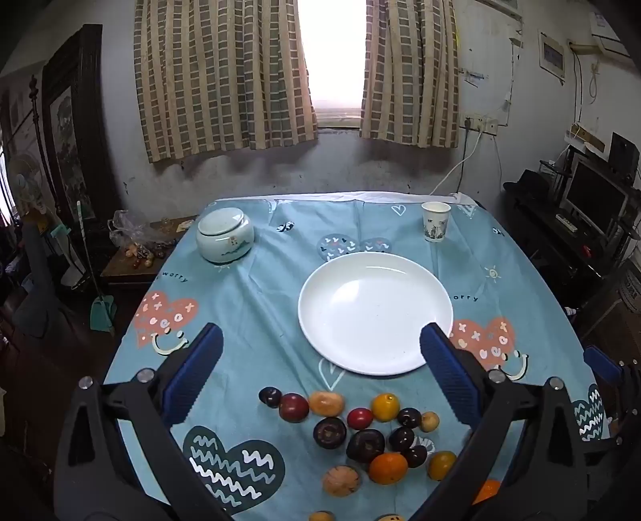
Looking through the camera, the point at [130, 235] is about 0.894 m away.
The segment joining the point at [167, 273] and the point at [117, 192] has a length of 1.247 m.
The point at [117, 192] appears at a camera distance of 1.145 m.
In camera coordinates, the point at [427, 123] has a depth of 0.818 m.
